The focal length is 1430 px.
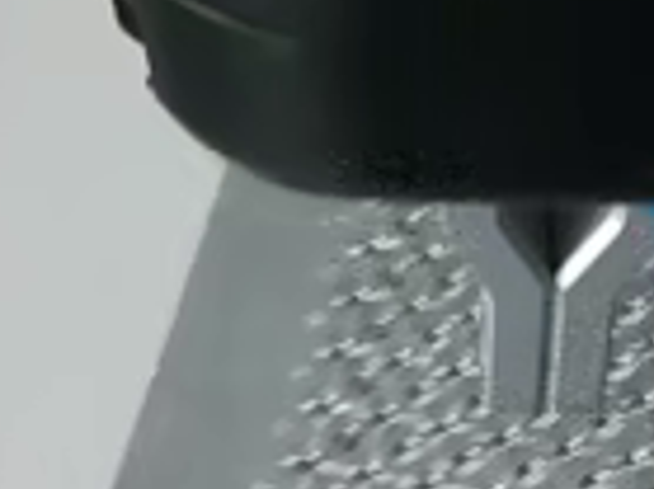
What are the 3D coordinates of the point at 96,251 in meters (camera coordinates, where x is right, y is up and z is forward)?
(-0.083, -0.003, 0.524)

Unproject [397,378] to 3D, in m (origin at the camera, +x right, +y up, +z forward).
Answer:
(0.023, -0.043, 0.456)

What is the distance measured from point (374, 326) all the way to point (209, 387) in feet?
0.19

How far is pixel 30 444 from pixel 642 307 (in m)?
0.21

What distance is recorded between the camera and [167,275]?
510 mm

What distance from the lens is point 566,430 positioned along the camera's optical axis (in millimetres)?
433

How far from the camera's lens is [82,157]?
21.79 inches

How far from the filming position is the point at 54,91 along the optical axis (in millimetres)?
576

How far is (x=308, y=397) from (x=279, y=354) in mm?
19

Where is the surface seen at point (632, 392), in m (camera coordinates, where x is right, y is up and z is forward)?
(0.094, -0.046, 0.434)

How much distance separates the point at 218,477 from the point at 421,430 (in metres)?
0.07

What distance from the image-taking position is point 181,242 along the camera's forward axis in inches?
20.35

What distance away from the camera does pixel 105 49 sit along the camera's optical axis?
58.3cm

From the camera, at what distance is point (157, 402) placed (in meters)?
0.47

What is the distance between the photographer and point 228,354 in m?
0.47

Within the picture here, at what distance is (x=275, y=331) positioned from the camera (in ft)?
1.56
